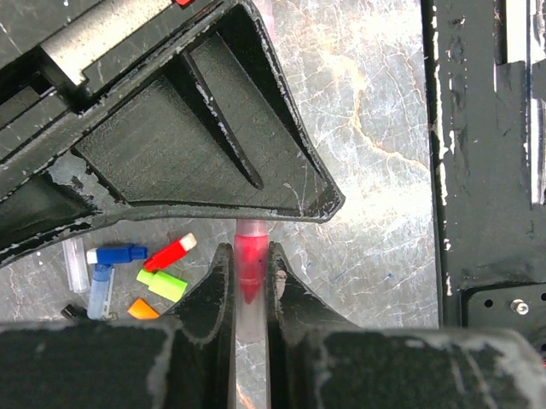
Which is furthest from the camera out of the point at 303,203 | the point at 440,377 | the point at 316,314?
the point at 303,203

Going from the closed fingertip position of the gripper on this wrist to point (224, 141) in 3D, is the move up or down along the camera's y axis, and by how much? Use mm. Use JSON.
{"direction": "up", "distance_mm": 38}

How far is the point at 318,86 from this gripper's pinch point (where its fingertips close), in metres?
0.15

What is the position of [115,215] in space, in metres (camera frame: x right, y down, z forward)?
(-0.038, 0.003, 0.088)

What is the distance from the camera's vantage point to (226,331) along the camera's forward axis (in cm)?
6.7

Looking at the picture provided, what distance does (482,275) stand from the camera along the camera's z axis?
27.5cm

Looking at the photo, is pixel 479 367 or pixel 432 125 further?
pixel 432 125

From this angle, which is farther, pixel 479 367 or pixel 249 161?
pixel 249 161

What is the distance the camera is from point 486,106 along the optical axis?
0.26 meters

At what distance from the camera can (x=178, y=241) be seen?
25.5 cm

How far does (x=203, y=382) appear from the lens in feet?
0.15

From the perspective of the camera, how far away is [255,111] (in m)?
0.12

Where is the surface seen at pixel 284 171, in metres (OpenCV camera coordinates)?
(0.004, -0.011, 0.123)

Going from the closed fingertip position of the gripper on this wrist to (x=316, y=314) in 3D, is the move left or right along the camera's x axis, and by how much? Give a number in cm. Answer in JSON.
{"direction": "right", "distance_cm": 1.7}

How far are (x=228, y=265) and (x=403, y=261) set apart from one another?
194 millimetres

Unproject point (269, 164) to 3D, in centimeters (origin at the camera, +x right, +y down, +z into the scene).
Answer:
(-0.1, -1.3, 12.0)

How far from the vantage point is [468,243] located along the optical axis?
0.27 metres

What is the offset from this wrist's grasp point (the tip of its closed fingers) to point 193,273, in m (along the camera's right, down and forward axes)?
(-0.051, 0.032, 0.122)

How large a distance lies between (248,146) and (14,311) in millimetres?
267

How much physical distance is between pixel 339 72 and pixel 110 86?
200 mm

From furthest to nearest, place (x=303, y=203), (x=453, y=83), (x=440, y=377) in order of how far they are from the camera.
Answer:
1. (x=453, y=83)
2. (x=303, y=203)
3. (x=440, y=377)

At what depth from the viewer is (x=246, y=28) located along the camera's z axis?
98 millimetres

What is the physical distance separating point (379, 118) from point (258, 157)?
0.538 feet

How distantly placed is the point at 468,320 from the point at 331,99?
0.624 feet

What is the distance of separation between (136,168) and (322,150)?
0.584 feet

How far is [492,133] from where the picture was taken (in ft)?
0.85

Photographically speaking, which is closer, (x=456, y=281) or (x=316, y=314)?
(x=316, y=314)
